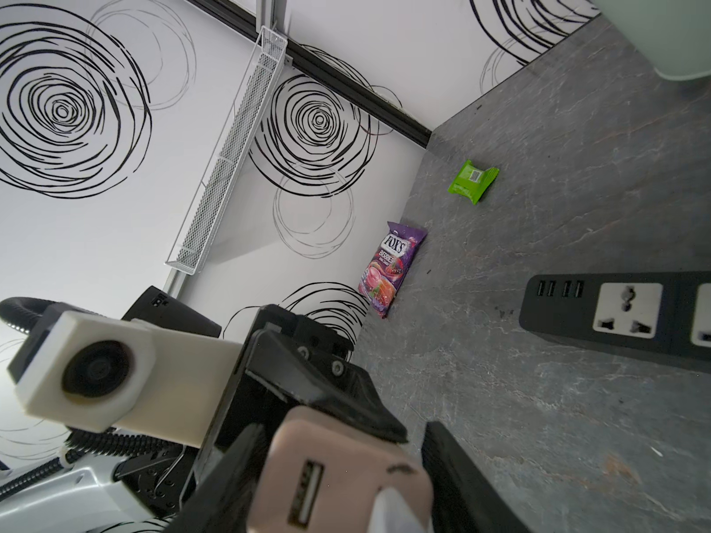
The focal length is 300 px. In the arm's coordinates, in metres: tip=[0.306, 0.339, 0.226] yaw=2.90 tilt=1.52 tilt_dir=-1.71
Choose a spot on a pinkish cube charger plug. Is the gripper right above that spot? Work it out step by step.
Pinkish cube charger plug: pixel (343, 471)
Spot straight below the gripper: right of the image
Offset right in the image: about 0.017 m (measured in the arm's xy plane; from this camera angle, the point appears left of the landing spot)
Offset up in the image: about -0.018 m
Image right, in the arm's axes = (cos(yaw), sin(yaw)) = (cos(2.90), sin(2.90)) = (-0.971, 0.239)
Image up, in the arm's axes = (-sin(yaw), cos(yaw)) = (-0.239, -0.971)
Move = offset right * image right + offset up * image up = 0.017 * (-0.971, 0.239) + (-0.018) * (-0.239, -0.971) = (-0.012, 0.022) m
New position = tip + move = (0.306, 0.339) + (-0.012, 0.022) = (0.294, 0.361) m
Distance to move = sqrt((-0.012)^2 + 0.022^2) = 0.025 m
Lined up (within 0.02 m)? 0.025 >= 0.02, so no
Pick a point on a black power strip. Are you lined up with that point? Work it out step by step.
Black power strip: pixel (666, 318)
Spot straight below the gripper: right of the image
Offset right in the image: about 0.058 m (measured in the arm's xy plane; from this camera angle, the point appears left of the landing spot)
Offset up in the image: about 0.081 m
Image right, in the arm's axes = (cos(yaw), sin(yaw)) = (cos(2.90), sin(2.90)) = (-0.971, 0.239)
Image up, in the arm's axes = (-sin(yaw), cos(yaw)) = (-0.239, -0.971)
Move = offset right * image right + offset up * image up = 0.058 * (-0.971, 0.239) + 0.081 * (-0.239, -0.971) = (-0.076, -0.065) m
New position = tip + move = (0.306, 0.339) + (-0.076, -0.065) = (0.230, 0.274) m
Distance to move = sqrt((-0.076)^2 + (-0.065)^2) = 0.100 m
Lined up (within 0.02 m)? 0.100 >= 0.02, so no
